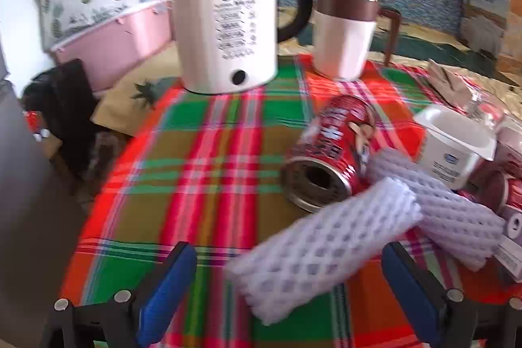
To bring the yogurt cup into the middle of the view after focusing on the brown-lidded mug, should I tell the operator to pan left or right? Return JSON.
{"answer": "right"}
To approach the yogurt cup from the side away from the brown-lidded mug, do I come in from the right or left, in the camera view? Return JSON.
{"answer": "right"}
